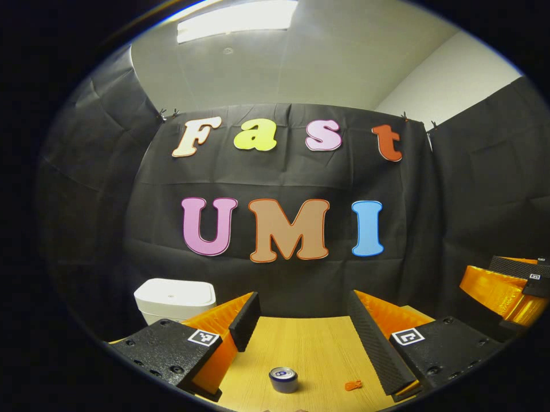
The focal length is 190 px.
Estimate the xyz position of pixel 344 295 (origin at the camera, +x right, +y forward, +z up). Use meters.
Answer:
(0.282, 0.646, -0.440)

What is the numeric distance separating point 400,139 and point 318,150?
46.4 cm

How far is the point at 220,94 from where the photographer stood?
1837 millimetres

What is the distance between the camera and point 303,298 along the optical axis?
669mm

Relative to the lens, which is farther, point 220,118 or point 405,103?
point 405,103

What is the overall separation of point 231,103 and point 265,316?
2.553 m

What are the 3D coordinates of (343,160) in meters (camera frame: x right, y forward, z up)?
(0.298, 0.740, 0.233)

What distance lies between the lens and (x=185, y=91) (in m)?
1.759

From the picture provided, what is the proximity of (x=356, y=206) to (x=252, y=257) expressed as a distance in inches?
19.48

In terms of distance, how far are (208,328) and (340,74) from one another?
2.235 m

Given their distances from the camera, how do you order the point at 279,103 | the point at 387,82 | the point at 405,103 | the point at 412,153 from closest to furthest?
the point at 412,153 → the point at 279,103 → the point at 405,103 → the point at 387,82

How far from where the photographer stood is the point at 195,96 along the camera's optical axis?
6.121 feet

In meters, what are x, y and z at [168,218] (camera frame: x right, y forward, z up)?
(-0.545, 0.801, -0.070)

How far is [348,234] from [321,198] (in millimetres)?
207

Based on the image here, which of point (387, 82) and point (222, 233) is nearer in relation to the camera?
point (222, 233)

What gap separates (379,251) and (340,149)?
0.552m

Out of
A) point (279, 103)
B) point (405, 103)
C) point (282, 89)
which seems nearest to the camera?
point (279, 103)

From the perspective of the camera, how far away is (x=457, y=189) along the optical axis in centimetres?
49.4

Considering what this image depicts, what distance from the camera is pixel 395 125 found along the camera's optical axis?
0.734 meters

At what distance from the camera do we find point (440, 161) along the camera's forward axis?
1.898 feet

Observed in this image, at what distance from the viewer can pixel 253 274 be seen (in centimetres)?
70.2

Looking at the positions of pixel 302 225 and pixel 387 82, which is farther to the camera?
pixel 387 82

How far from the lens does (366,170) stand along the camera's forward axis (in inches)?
28.15
